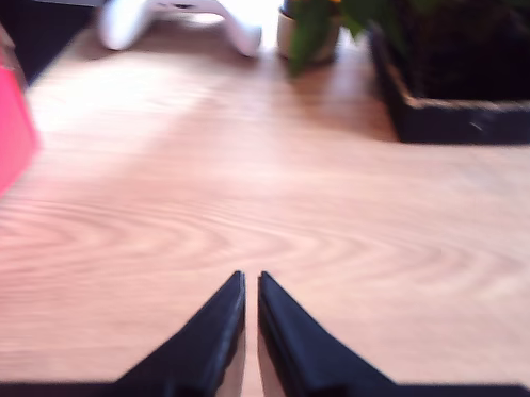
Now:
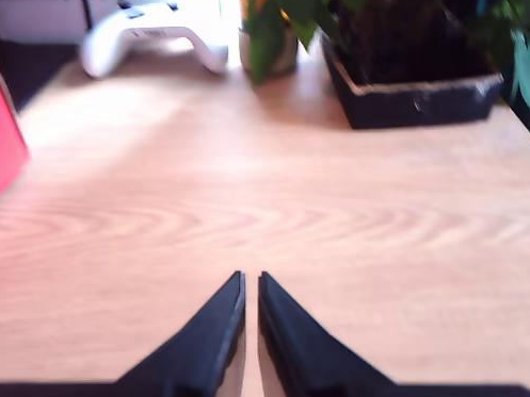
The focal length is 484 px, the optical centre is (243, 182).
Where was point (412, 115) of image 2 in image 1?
[468, 133]
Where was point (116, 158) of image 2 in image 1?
[137, 153]
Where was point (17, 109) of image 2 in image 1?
[28, 84]
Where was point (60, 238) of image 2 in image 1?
[74, 250]
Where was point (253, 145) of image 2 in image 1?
[287, 151]
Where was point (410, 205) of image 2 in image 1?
[461, 243]
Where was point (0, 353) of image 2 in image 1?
hidden
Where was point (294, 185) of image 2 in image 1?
[333, 206]
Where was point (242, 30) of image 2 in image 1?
[284, 12]
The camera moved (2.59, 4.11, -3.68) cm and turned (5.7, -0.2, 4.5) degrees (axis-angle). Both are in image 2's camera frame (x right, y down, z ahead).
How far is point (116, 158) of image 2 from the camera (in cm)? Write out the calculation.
Same point in image 1: (137, 153)
Lens distortion: small
With the camera's turn undone = (137, 153) rotated by (-5.7, 0.2, -4.5) degrees = (139, 209)
Disparity in y = 209 - 158 = 51 px
Pixels from centre = 209 - 182 = 27 px
Depth = (focal length * move down - pixels from centre * move ahead) / disparity = (484 * 4.11 - 27 * (-3.68)) / 51 = (1989.24 - (-99.36)) / 51 = 2088.6 / 51 = 41.0 cm
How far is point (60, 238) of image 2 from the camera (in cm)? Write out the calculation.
Same point in image 1: (74, 250)
Lens distortion: small
With the camera's turn undone = (74, 250) rotated by (-5.7, 0.2, -4.5) degrees = (80, 313)
Disparity in y = 313 - 238 = 75 px
Pixels from centre = 313 - 182 = 131 px
Depth = (focal length * move down - pixels from centre * move ahead) / disparity = (484 * 4.11 - 131 * (-3.68)) / 75 = (1989.24 - (-482.08)) / 75 = 2471.32 / 75 = 33.0 cm
